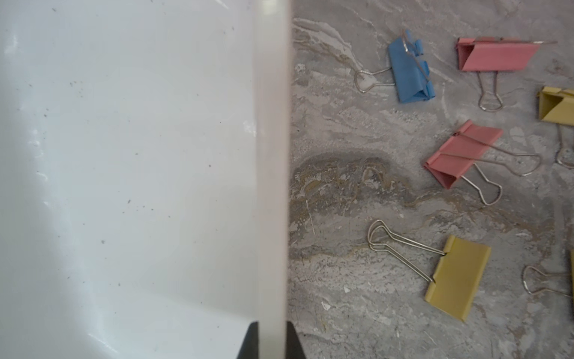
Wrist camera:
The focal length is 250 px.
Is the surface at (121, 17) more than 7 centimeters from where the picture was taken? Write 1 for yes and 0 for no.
1
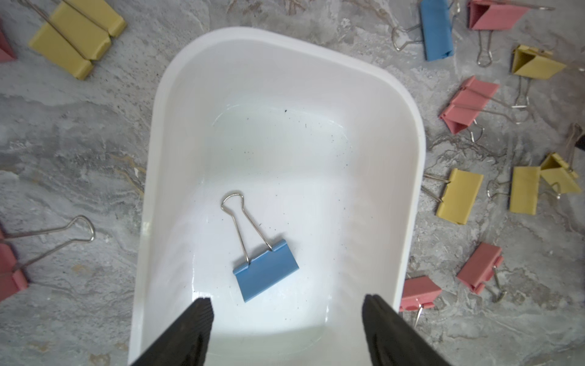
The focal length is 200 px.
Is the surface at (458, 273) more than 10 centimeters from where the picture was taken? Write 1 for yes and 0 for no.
1
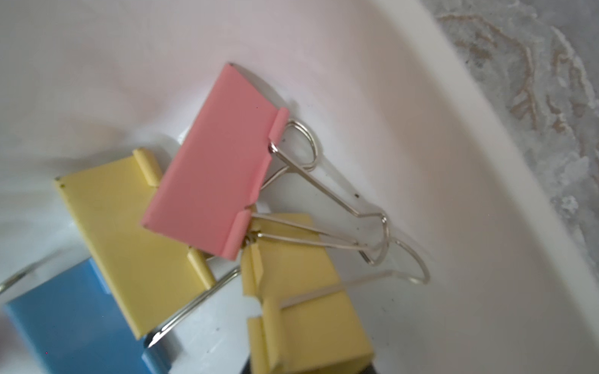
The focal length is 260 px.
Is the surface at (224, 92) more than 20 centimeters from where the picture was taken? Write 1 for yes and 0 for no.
0
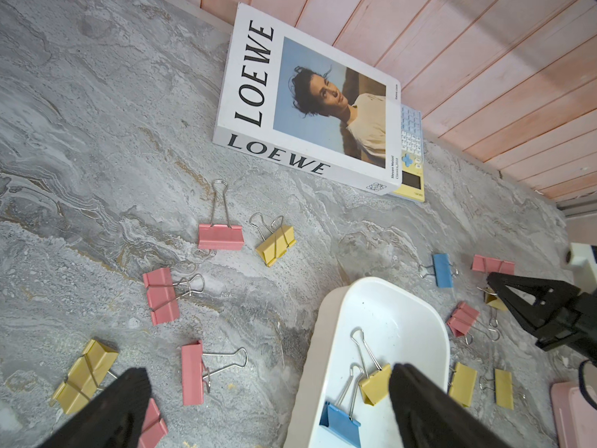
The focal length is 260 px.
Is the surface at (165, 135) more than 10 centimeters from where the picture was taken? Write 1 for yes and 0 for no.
1
